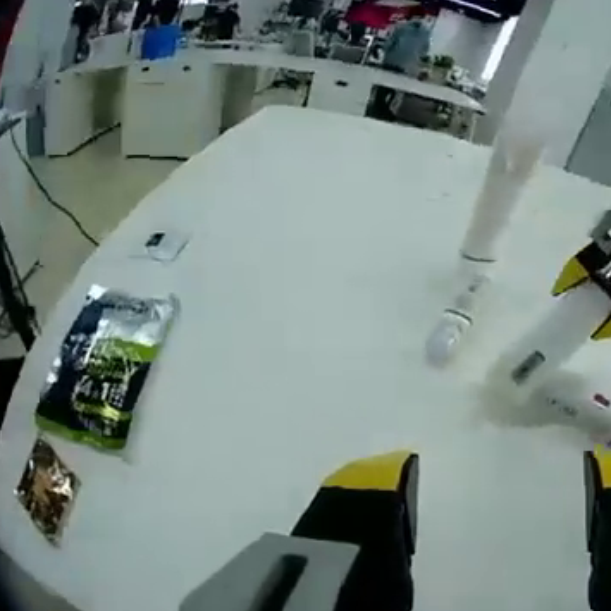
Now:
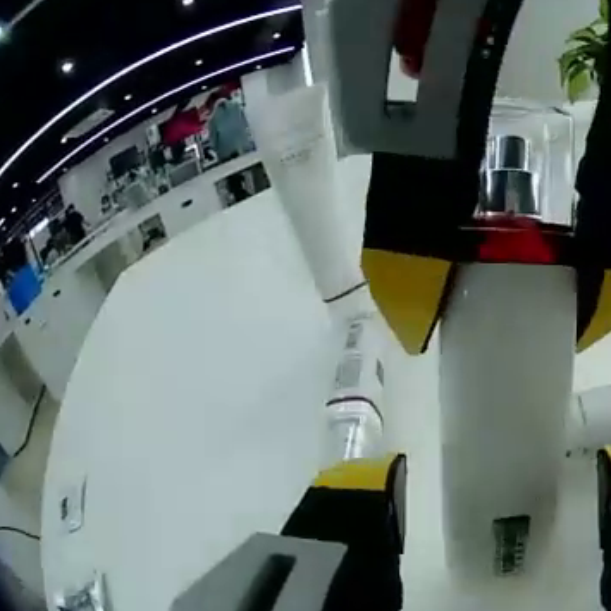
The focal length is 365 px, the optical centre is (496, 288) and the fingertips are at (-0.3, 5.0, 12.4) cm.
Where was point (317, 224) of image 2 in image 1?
[492, 215]
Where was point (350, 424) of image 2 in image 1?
[456, 328]
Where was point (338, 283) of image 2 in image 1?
[479, 251]
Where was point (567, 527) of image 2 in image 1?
[541, 444]
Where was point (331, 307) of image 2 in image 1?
[464, 260]
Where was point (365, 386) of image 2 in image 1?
[473, 314]
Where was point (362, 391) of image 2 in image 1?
[470, 315]
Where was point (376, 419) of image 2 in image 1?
[468, 334]
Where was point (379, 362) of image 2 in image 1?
[481, 308]
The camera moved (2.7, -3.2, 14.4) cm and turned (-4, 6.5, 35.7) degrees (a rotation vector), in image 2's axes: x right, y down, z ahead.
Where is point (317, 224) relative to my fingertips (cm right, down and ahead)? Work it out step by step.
In image 1: (492, 215)
Lens distortion: too large to triangulate
Estimated depth ≈ 22.8 cm
Right of the camera ≈ -12.4 cm
Down from the camera ≈ -4.5 cm
From the fingertips = (right, down, depth) - fingertips = (-12.4, -4.5, 22.8) - (-0.3, 5.0, 12.4) = (-12.1, -9.5, 10.4) cm
Between the fingers? no
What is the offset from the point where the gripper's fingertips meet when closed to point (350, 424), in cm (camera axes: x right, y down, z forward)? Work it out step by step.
In image 1: (456, 328)
Lens distortion: too large to triangulate
Estimated depth ≈ 16.8 cm
Right of the camera ≈ -7.5 cm
Down from the camera ≈ 7.0 cm
From the fingertips = (right, down, depth) - fingertips = (-7.5, 7.0, 16.8) - (-0.3, 5.0, 12.4) = (-7.2, 2.0, 4.4) cm
Between the fingers? no
